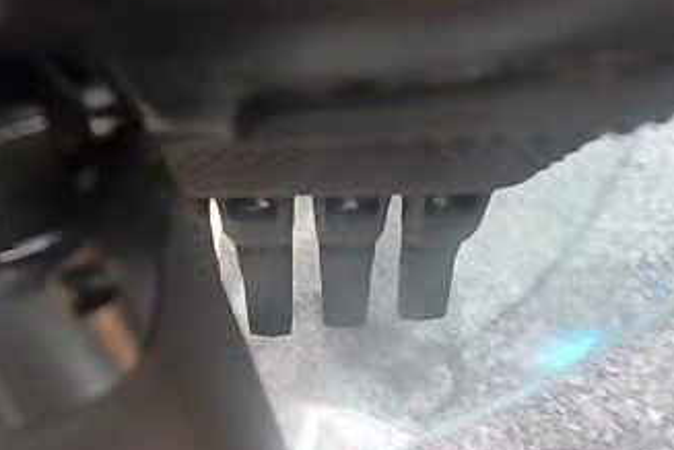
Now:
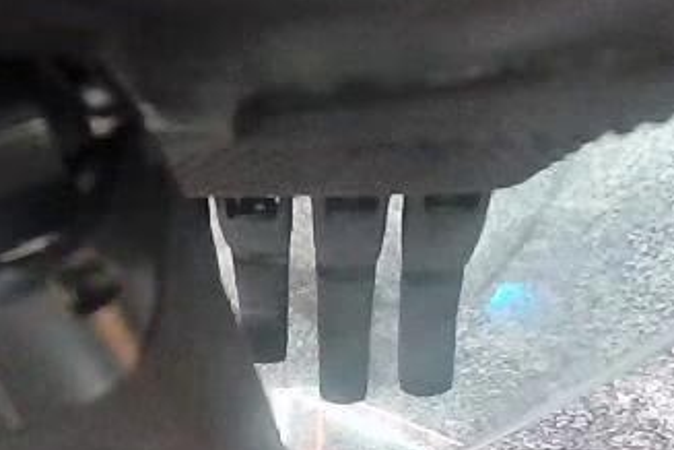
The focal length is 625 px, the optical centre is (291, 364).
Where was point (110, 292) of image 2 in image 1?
on the gripper
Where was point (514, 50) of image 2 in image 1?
on the gripper
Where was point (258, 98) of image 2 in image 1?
on the gripper
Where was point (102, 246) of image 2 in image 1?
on the gripper
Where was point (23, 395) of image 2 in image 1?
on the gripper
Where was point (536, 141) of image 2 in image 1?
on the gripper
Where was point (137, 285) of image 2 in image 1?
on the gripper
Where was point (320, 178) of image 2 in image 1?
on the gripper
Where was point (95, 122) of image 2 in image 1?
on the gripper
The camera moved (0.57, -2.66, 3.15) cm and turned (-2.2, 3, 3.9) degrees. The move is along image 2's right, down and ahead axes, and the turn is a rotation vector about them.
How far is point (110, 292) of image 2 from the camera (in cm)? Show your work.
In image 1: it moves with the camera, so can't triangulate
Depth by eye ≈ 6.2 cm
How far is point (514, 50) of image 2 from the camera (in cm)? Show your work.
In image 1: it moves with the camera, so can't triangulate
Depth by eye ≈ 5.3 cm
